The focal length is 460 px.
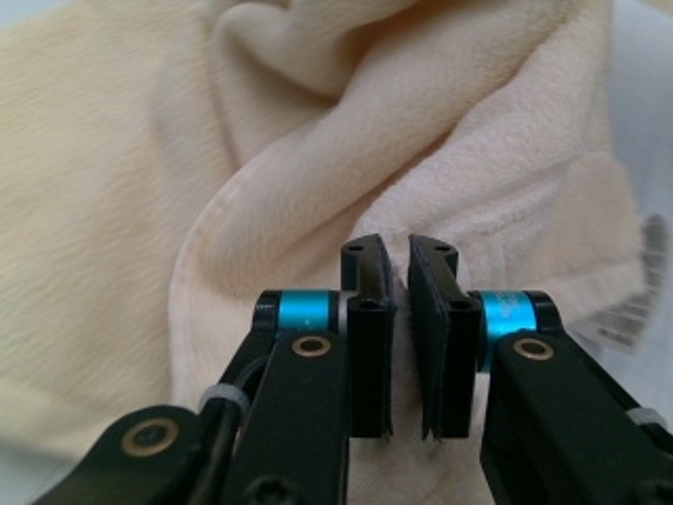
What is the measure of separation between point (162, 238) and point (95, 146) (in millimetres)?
64

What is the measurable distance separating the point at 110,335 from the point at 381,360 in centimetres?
13.2

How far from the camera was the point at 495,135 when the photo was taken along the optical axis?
126 mm

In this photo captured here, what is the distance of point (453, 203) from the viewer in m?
0.12

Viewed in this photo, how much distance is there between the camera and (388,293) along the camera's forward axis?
3.35 inches

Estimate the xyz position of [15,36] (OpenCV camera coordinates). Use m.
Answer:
(-0.172, -0.115, 0.248)

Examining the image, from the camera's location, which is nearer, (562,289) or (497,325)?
(497,325)

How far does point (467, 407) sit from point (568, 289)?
8.8cm

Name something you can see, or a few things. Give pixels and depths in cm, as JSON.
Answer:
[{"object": "fabric", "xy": [253, 171], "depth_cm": 19.3}]

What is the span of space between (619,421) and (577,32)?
12.9 cm

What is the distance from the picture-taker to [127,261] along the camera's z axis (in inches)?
7.40

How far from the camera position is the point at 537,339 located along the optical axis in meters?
0.07

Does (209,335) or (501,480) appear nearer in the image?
(501,480)

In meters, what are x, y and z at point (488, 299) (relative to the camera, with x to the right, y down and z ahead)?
(0.028, 0.009, 0.083)

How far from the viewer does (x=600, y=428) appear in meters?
0.05

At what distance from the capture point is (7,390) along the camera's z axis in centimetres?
15.9

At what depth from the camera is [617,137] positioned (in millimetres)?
294

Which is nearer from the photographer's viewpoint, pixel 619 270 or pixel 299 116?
pixel 619 270
